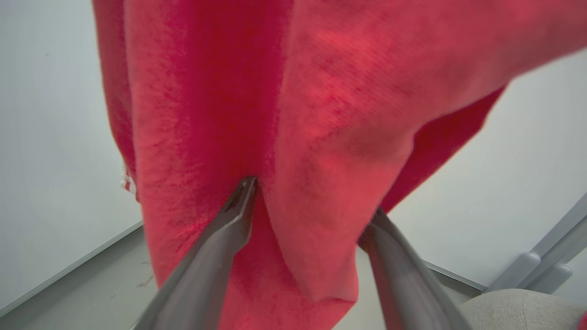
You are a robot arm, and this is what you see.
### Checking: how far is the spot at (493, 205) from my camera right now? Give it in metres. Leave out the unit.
0.494

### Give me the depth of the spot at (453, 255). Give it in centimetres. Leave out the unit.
58.5

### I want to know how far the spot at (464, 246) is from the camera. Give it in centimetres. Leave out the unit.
56.1

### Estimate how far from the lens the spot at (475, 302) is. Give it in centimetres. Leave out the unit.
34.7

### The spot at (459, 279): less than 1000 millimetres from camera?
yes

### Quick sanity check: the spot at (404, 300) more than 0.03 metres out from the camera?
yes

